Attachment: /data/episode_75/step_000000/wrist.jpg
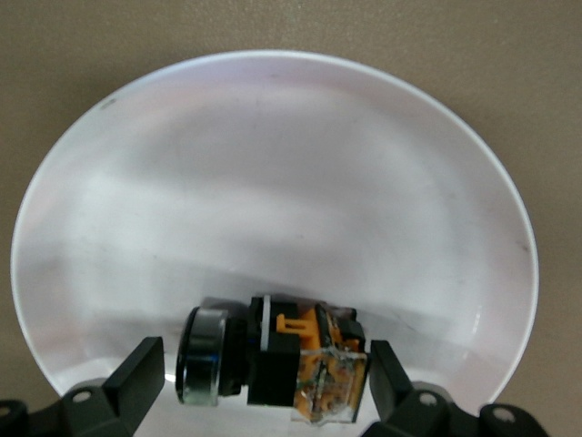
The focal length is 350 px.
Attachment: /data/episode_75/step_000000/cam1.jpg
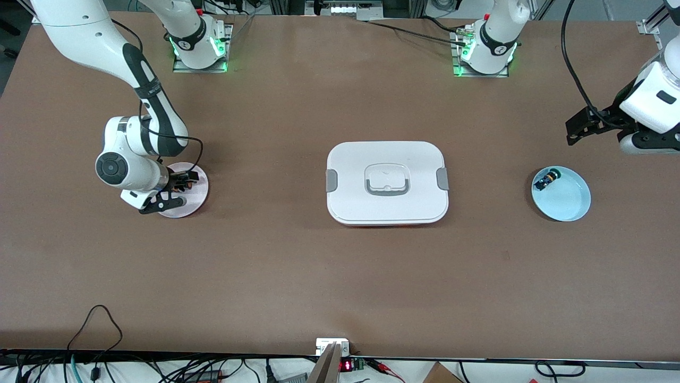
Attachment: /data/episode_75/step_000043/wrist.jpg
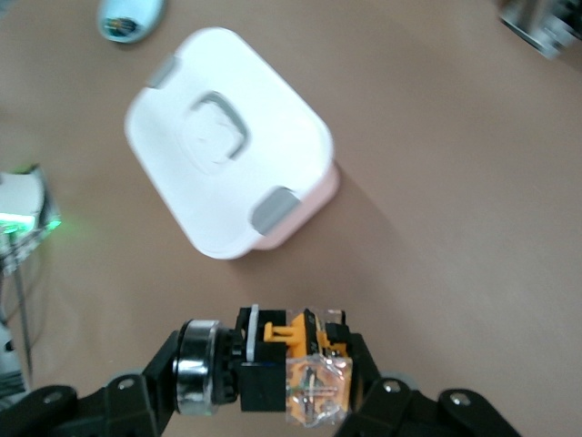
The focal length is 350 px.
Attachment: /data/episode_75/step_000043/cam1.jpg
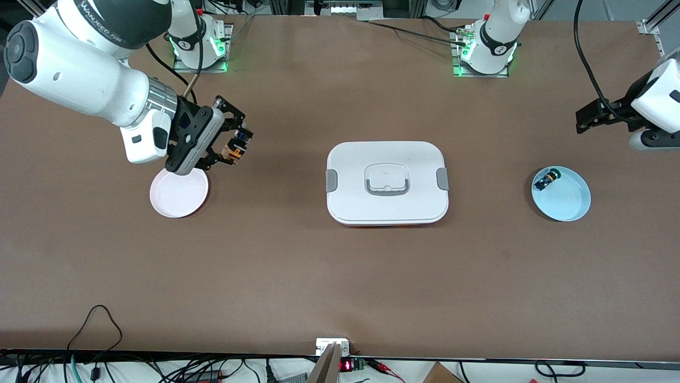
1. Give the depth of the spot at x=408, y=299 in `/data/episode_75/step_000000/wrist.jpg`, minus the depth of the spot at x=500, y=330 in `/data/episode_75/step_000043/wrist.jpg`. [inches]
-12.5
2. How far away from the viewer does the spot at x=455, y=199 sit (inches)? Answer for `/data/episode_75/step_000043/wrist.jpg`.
20.1
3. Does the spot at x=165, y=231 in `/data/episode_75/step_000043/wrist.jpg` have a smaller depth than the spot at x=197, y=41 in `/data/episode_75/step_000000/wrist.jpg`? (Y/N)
N
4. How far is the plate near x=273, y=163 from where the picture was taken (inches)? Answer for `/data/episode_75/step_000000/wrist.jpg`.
4.9
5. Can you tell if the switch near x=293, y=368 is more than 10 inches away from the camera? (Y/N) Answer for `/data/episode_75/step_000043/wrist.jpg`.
N
